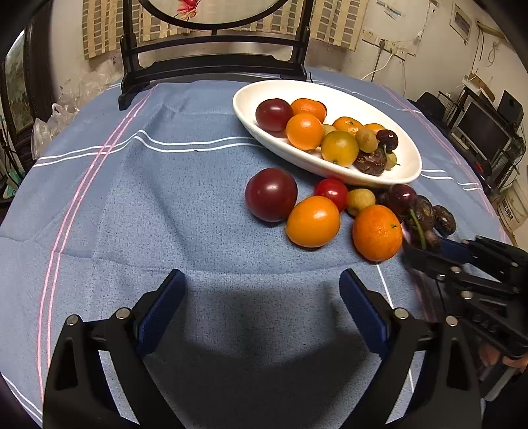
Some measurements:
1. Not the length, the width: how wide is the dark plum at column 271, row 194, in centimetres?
3.6 centimetres
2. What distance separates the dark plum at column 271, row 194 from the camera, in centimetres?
13.4 centimetres
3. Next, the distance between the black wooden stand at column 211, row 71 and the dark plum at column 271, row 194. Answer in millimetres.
340 millimetres
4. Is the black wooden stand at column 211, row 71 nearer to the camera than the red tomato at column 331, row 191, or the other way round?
The red tomato
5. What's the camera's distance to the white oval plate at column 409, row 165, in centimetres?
19.9 centimetres
